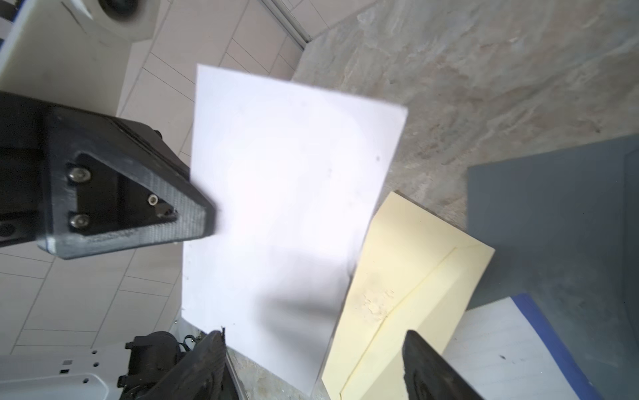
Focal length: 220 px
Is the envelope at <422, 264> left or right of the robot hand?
right
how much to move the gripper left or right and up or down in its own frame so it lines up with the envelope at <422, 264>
12.1 cm to the right / 5.8 cm down
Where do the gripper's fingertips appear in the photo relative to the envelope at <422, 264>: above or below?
below
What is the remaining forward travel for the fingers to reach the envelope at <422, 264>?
12.2 cm
